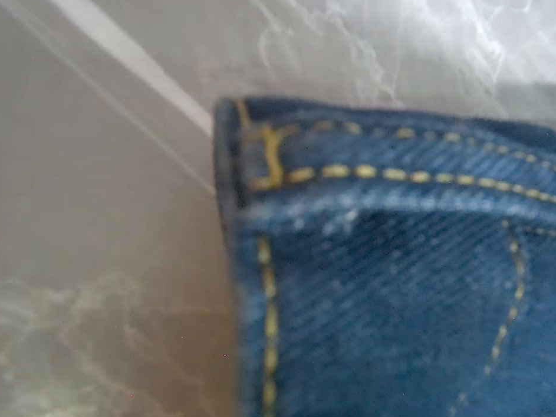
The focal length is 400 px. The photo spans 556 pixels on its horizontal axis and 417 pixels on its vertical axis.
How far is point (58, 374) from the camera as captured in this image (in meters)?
0.085

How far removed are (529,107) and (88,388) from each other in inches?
4.67

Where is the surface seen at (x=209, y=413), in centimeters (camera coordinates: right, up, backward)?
(-1.4, -4.2, -8.8)

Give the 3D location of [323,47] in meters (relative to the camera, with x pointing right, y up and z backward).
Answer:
(0.011, 0.032, -0.090)

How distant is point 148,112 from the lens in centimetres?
8.7

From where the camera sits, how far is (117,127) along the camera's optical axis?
0.086m

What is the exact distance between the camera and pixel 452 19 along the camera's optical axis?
0.308 feet

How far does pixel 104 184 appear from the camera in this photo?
3.39 inches

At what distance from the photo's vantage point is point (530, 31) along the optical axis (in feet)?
0.316

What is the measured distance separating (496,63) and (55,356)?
0.115 meters

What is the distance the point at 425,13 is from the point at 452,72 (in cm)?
1.4

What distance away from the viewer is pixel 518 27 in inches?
3.78

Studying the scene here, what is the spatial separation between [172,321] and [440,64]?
0.268 feet

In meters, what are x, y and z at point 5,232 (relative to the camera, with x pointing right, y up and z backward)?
(-0.047, -0.005, -0.085)

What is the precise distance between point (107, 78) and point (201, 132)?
18 mm

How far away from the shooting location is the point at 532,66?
0.317 ft

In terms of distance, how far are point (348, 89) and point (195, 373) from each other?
0.066 metres

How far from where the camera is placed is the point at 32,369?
85 millimetres
